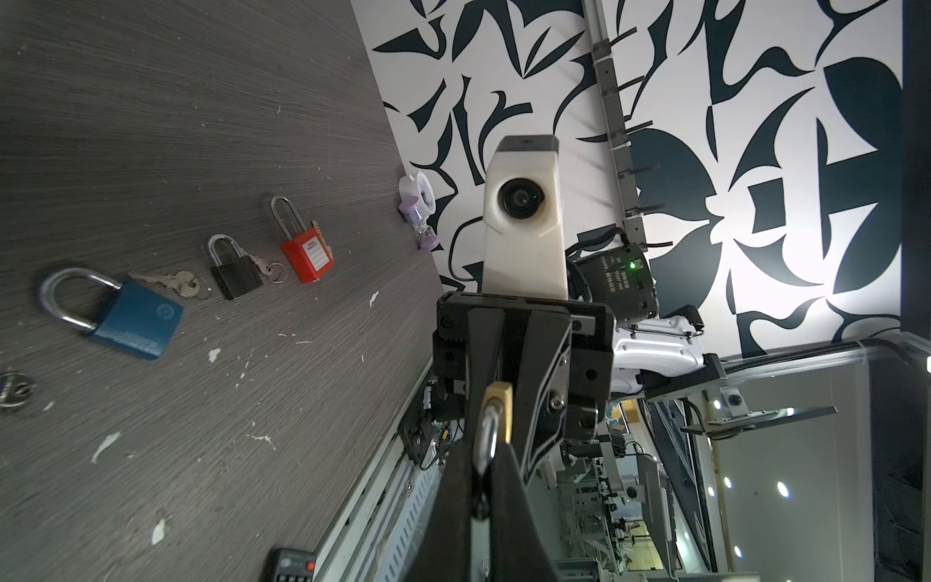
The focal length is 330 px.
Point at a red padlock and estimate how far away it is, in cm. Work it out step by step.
Pixel: (308, 255)
Edges: (281, 245), (318, 227)
Size in the image = √((318 − 281)² + (245 − 227)²) = 41 px
Physical size ≈ 4.3 cm
Depth = focal length × physical size / size in the image = 330 × 4.3 / 41 = 34.6 cm
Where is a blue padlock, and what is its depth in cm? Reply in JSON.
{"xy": [140, 318], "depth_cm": 20.6}
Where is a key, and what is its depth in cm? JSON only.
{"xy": [182, 282], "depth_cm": 24.4}
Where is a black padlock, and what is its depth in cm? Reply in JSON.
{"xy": [237, 277], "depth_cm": 27.7}
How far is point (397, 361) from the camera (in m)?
0.50
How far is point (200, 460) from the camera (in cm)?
23.1
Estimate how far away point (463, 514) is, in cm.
6.9
